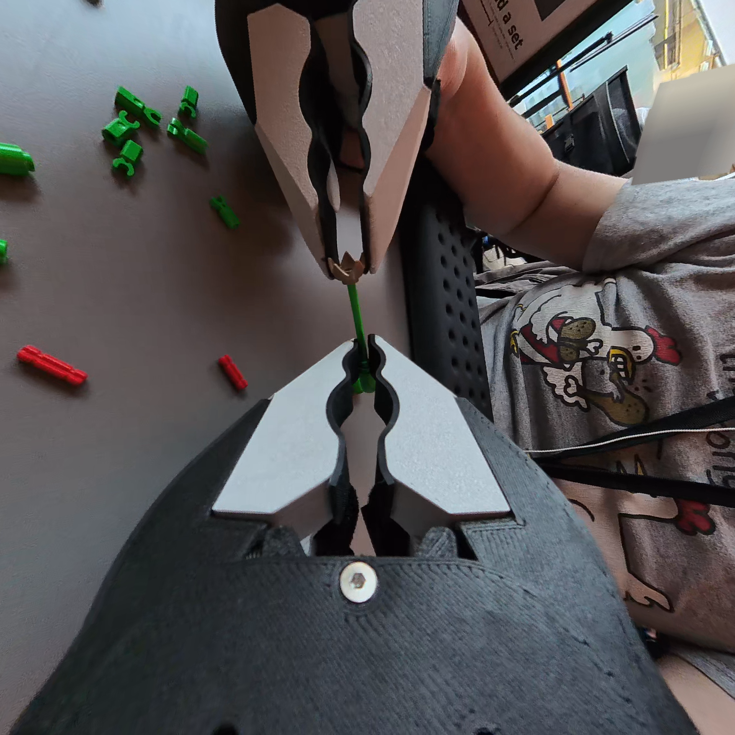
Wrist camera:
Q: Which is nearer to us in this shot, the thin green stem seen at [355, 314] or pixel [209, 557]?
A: pixel [209, 557]
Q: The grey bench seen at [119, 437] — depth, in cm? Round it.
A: 10 centimeters
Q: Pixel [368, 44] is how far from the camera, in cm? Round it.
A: 11 centimeters
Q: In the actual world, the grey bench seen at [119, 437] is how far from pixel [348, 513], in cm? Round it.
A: 10 centimeters
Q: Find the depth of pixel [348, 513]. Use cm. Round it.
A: 16 centimeters
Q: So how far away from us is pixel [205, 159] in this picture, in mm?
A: 140 millimeters
